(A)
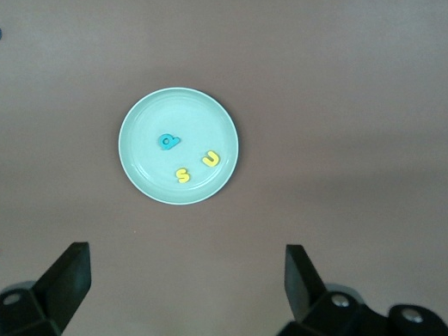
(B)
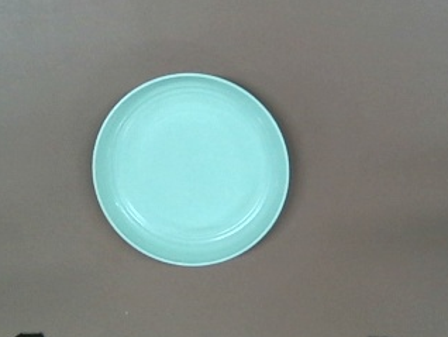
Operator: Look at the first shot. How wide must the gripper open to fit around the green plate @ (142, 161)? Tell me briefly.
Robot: Maybe 20.1 cm.
